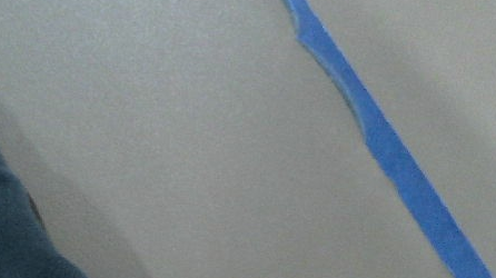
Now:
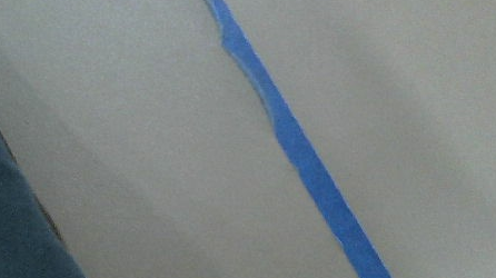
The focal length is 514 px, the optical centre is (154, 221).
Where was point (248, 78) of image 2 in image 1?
[331, 77]
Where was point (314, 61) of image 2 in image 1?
[409, 56]
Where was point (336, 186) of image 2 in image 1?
[443, 203]
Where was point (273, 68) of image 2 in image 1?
[360, 65]
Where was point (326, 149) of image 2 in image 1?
[429, 159]
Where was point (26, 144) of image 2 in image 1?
[66, 158]
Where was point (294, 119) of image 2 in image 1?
[388, 124]
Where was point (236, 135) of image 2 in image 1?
[318, 144]
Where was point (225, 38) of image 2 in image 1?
[301, 31]
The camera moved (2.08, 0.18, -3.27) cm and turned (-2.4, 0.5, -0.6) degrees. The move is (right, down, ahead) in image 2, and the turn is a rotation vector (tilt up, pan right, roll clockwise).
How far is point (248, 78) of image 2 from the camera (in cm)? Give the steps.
In image 1: (331, 77)
Lens distortion: small
With the camera's turn undone = (331, 77) rotated by (2.4, -0.5, 0.6) degrees = (330, 56)
Parallax in x = 330 − 248 = 82 px
Pixels from centre = 330 − 154 = 176 px
Depth = (focal length × move right − pixels from centre × move ahead) ÷ parallax = (514 × 2.08 − 176 × (-3.27)) ÷ 82 = (1069.12 − (-575.52)) ÷ 82 = 1644.64 ÷ 82 = 20.1 cm
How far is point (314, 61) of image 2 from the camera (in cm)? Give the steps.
In image 1: (409, 56)
Lens distortion: small
With the camera's turn undone = (409, 56) rotated by (2.4, -0.5, 0.6) degrees = (409, 35)
Parallax in x = 409 − 314 = 95 px
Pixels from centre = 409 − 154 = 255 px
Depth = (focal length × move right − pixels from centre × move ahead) ÷ parallax = (514 × 2.08 − 255 × (-3.27)) ÷ 95 = (1069.12 − (-833.85)) ÷ 95 = 1902.97 ÷ 95 = 20.0 cm
